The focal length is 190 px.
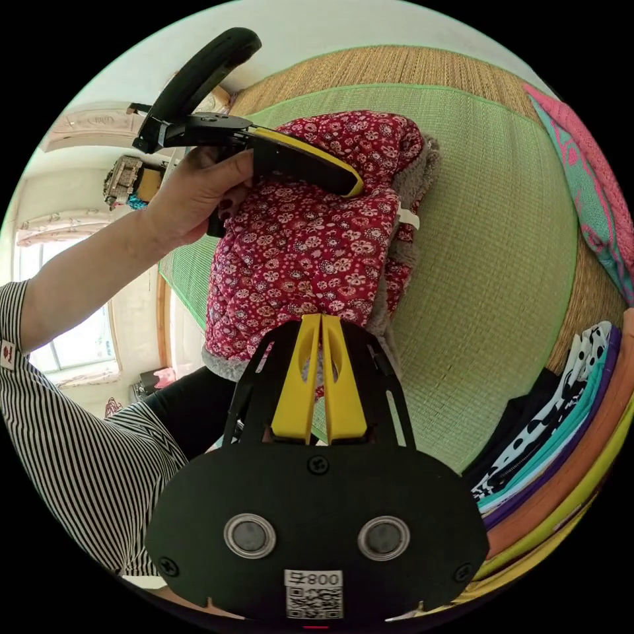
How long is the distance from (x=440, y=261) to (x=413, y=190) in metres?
0.083

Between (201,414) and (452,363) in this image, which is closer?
(452,363)

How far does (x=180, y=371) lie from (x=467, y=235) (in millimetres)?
2703

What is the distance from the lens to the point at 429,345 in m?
0.195

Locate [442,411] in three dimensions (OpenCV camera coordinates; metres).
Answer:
(0.158, 0.113, 0.190)

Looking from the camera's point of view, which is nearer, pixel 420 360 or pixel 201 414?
pixel 420 360

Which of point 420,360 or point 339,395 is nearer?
point 339,395

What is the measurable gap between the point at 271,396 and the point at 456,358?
0.689 feet

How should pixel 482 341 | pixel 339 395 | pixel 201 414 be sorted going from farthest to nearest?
pixel 201 414
pixel 482 341
pixel 339 395

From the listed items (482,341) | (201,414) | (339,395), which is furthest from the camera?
(201,414)

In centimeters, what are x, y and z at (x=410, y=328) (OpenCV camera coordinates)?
(10.8, 0.7, 20.4)

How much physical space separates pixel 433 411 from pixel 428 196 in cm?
26.7

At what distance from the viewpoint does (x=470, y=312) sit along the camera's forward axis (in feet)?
0.549

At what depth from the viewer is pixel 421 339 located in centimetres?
19.9

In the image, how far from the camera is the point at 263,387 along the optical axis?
0.239 ft

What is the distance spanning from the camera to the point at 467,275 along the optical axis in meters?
0.164

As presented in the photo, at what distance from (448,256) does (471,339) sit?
3.85 inches

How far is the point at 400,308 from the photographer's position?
20.7cm

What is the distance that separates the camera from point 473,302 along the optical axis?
0.540ft

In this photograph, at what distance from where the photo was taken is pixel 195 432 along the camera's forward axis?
11.47 inches

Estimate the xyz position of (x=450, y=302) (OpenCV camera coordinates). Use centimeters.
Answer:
(14.7, -2.3, 17.8)

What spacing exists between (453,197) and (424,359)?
0.200 metres

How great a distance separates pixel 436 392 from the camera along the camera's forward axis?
0.194 m
